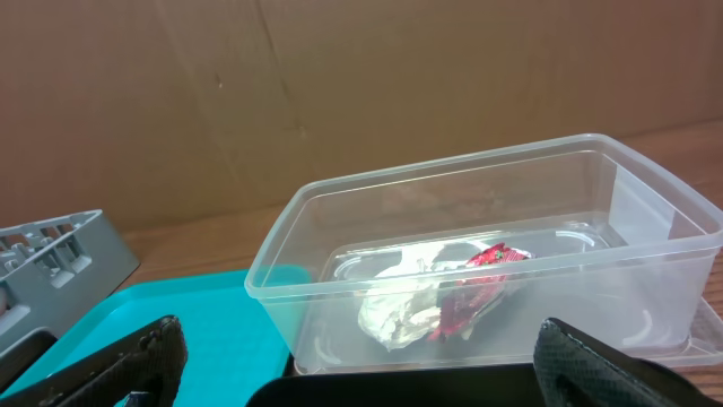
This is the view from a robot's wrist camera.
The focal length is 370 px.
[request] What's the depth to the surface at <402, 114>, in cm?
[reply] 57.6 centimeters.
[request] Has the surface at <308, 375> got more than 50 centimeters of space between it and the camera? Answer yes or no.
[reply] No.
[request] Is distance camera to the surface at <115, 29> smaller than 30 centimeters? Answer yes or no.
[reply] No.
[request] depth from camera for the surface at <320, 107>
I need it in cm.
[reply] 58.3 centimeters.
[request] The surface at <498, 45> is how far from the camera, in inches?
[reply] 20.4 inches.
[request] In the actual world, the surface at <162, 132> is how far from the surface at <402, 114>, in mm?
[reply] 410 millimeters.
